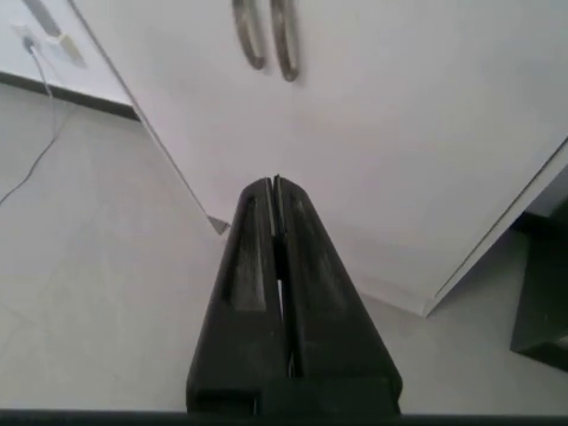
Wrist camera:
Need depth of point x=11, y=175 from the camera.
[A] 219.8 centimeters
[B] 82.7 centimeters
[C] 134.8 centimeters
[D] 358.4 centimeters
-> C
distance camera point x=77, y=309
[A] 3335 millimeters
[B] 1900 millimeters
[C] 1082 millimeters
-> C
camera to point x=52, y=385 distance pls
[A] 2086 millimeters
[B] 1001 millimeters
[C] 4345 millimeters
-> B
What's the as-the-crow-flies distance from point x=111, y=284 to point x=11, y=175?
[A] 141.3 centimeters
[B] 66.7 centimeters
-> B
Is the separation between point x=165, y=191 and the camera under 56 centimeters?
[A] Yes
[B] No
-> B
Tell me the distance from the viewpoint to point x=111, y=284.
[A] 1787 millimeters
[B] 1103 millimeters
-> B
